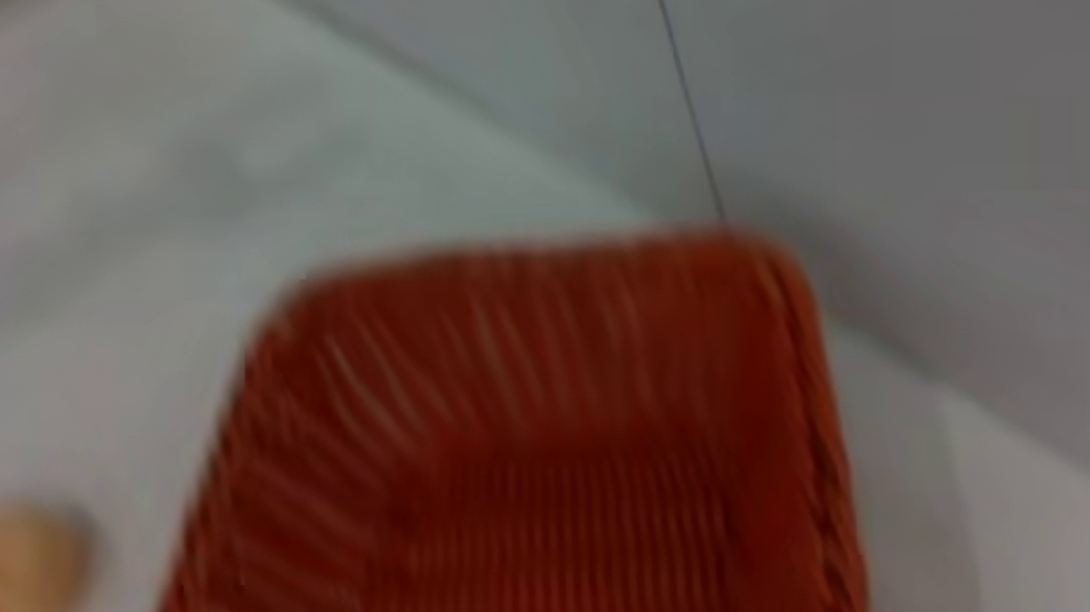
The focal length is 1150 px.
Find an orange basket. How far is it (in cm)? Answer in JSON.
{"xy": [503, 446], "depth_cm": 46.9}
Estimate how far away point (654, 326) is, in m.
0.427
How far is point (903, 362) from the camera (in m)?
0.457
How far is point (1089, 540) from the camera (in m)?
0.394
